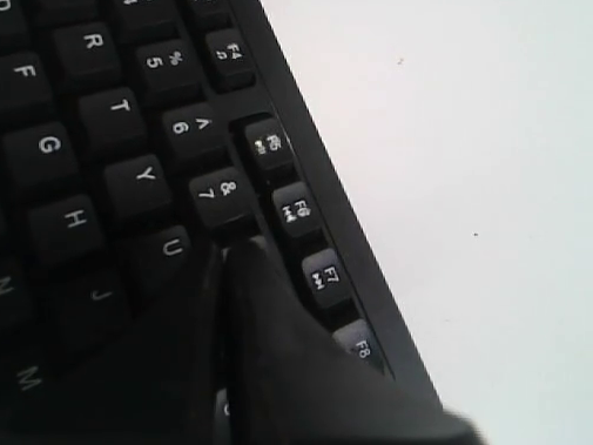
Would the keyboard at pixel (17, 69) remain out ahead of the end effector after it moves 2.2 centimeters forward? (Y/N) Y
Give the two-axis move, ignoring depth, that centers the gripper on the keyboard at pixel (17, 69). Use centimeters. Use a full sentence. Aiming the tool tip at the keyboard at pixel (17, 69) without moving forward requires 4.9 centimeters to the left and 4.3 centimeters up.
